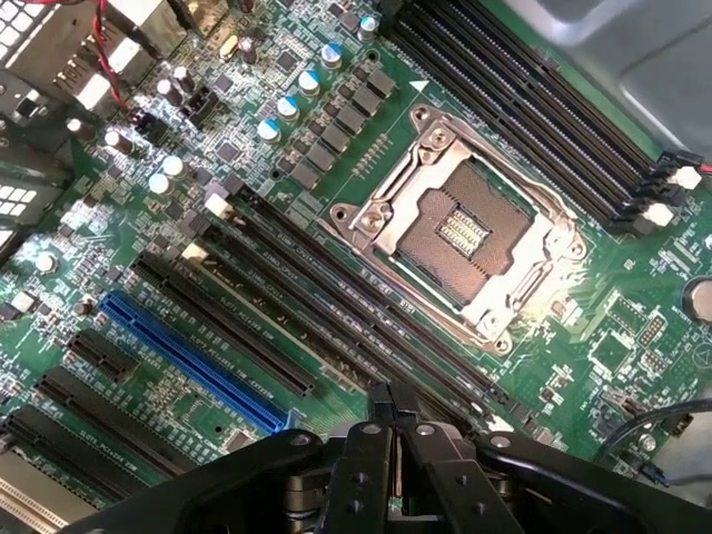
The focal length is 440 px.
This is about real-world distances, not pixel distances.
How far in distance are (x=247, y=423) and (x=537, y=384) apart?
133 millimetres

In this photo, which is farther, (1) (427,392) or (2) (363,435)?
(1) (427,392)

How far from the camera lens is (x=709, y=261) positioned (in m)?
0.208

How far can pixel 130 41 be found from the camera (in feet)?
0.546

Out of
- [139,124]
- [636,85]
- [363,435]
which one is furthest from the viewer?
[636,85]

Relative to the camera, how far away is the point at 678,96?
0.578 feet

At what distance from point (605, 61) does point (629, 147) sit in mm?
39

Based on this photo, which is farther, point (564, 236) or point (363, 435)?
point (564, 236)

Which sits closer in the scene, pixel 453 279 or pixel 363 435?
pixel 363 435

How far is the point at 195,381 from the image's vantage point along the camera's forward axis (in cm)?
17.8

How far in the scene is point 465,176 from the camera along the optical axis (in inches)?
7.59

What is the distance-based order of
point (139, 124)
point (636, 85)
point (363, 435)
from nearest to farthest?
point (363, 435), point (139, 124), point (636, 85)

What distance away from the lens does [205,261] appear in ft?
0.563

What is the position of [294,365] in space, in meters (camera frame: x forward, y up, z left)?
(0.188, -0.040, 0.026)

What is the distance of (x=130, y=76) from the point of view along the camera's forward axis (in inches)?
6.79

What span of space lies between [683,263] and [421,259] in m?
0.128

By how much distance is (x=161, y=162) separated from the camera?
18.4 cm

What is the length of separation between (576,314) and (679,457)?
9.5 centimetres

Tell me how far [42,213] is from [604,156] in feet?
0.799

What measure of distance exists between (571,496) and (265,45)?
191mm

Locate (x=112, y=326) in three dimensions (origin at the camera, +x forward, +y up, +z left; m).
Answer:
(0.185, -0.023, 0.103)

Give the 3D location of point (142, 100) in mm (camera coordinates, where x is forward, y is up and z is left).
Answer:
(182, 72, 89)

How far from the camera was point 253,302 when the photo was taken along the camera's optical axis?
188 millimetres
